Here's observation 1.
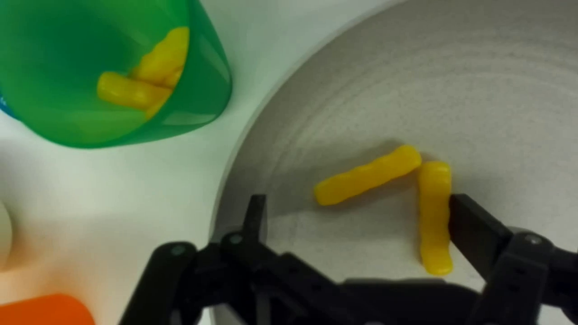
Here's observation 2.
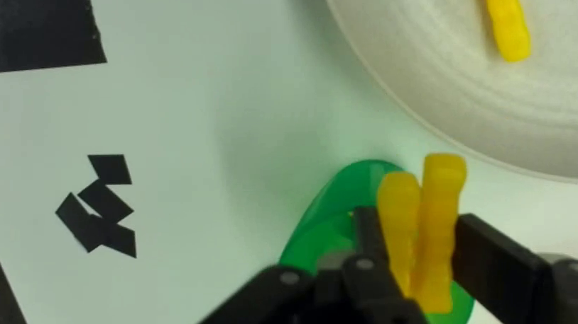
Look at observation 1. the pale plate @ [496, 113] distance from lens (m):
0.16
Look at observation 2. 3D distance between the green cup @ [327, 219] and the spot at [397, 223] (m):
0.04
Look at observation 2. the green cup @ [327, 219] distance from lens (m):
0.19
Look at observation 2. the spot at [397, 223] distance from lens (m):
0.16
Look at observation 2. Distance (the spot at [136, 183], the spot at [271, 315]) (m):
0.20
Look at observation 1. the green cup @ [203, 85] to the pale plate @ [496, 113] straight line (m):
0.14
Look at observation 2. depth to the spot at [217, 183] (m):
0.28
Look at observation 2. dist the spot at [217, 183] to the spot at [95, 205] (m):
0.07
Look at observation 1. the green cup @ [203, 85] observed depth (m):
0.13
